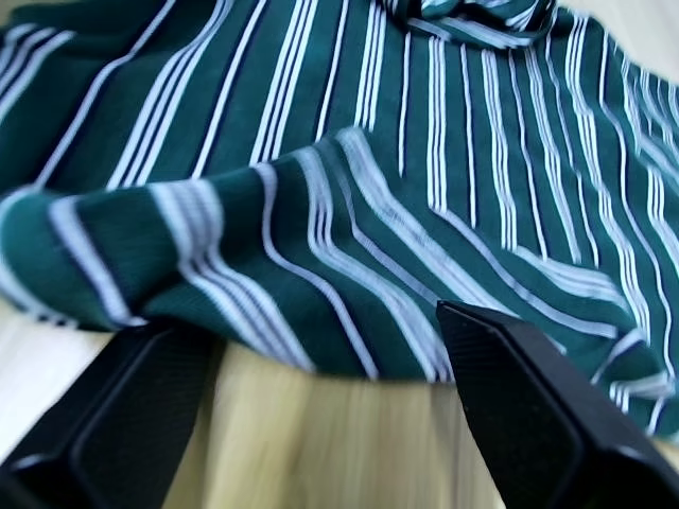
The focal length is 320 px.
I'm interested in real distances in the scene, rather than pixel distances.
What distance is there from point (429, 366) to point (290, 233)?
63 mm

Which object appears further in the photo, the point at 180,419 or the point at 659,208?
the point at 659,208

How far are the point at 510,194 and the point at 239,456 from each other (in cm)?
15.9

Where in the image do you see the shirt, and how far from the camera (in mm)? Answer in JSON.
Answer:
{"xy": [351, 213], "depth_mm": 120}

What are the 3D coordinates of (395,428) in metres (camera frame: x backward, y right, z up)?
(-0.104, 0.018, -0.050)

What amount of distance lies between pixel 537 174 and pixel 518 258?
6.0 centimetres

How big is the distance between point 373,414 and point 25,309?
9.9 centimetres

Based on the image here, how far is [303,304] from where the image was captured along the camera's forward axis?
95 millimetres

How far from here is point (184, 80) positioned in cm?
11.9

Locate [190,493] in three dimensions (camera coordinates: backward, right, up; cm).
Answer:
(-8.3, -3.9, -5.7)

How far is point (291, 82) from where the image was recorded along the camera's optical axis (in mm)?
139

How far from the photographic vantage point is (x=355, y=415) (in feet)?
0.332

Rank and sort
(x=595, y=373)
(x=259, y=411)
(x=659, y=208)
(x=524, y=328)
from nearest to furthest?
(x=524, y=328)
(x=259, y=411)
(x=595, y=373)
(x=659, y=208)

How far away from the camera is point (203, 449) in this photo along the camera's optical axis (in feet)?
0.283

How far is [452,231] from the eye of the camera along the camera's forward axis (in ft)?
0.452

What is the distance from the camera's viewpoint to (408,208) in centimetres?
13.5

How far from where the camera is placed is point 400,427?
0.343ft

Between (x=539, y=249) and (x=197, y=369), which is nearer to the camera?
(x=197, y=369)
